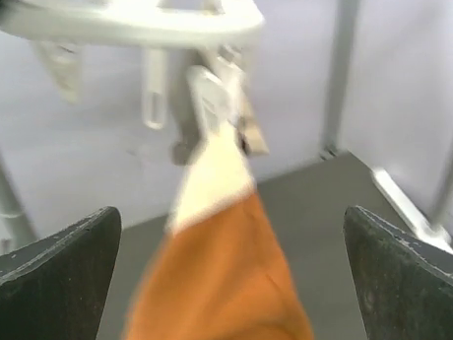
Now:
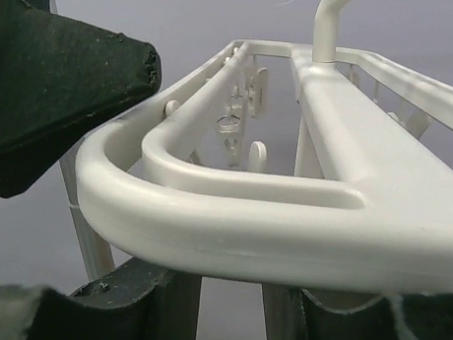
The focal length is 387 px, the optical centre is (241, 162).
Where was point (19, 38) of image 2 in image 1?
moved
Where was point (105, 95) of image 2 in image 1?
moved
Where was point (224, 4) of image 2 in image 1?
out of view
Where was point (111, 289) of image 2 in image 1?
on the gripper
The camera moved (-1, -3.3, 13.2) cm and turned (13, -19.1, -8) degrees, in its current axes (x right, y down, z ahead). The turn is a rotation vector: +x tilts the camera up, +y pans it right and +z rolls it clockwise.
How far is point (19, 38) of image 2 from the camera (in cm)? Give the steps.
Same point in image 1: it moved, so can't triangulate
Estimated depth ≈ 12.7 cm
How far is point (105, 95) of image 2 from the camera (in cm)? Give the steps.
Same point in image 1: it moved, so can't triangulate
Estimated depth ≈ 10.0 cm
